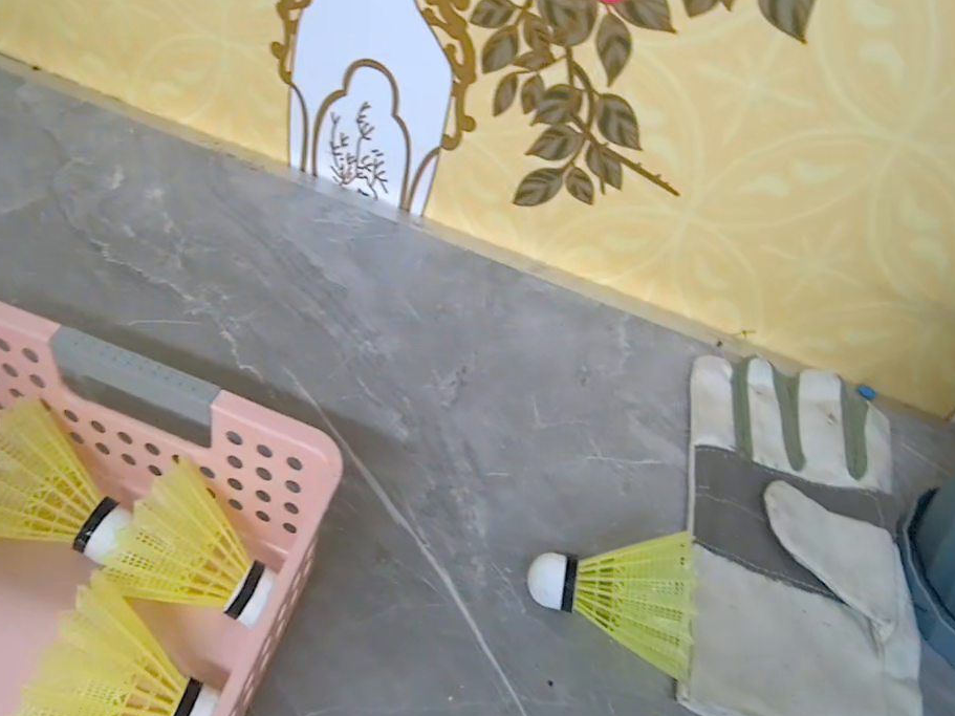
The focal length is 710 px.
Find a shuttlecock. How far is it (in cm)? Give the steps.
Location: (630, 587)
Edges: (542, 605), (691, 605)
Apparent size = 691 - 542 = 149 px
True size: about 7.1 cm
Distance from the camera = focal length * true size / apparent size = 710 * 7.1 / 149 = 33.8 cm
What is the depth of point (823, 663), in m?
0.375
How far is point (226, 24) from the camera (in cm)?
54.0
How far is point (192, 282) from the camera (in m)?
0.482
